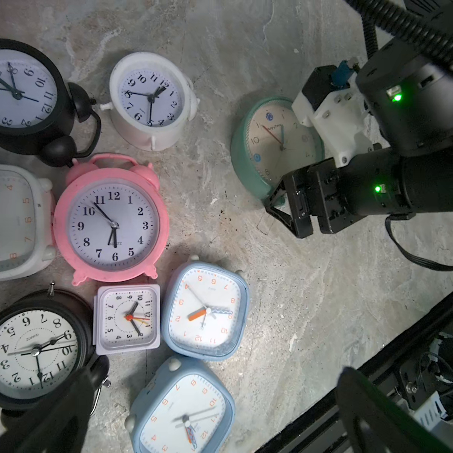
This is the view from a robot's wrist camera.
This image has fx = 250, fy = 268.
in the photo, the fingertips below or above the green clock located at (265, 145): Below
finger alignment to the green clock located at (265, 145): Right: 0.064 m; up: 0.033 m
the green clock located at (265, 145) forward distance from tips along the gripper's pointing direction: 0.269 m
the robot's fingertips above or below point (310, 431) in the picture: Above
